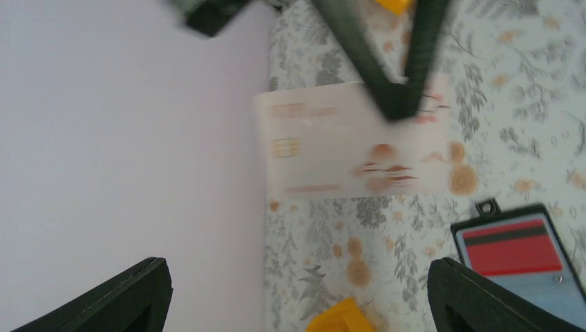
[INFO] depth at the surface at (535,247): 322 mm.
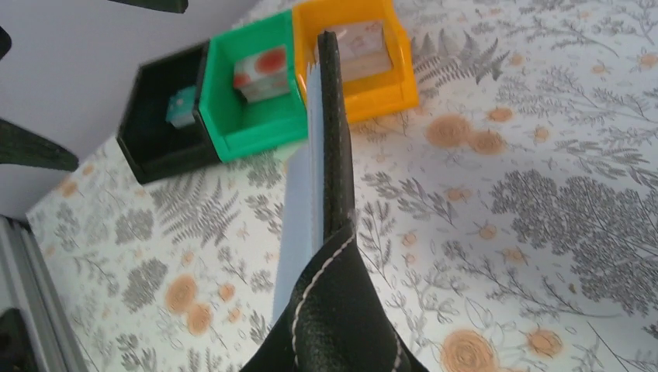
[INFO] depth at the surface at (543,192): 297 mm.
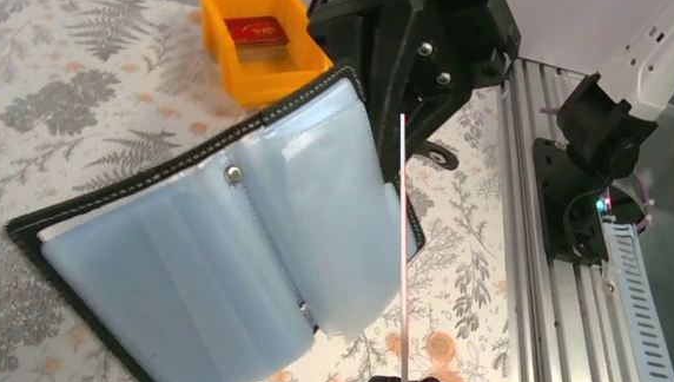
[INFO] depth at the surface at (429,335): 446 mm.
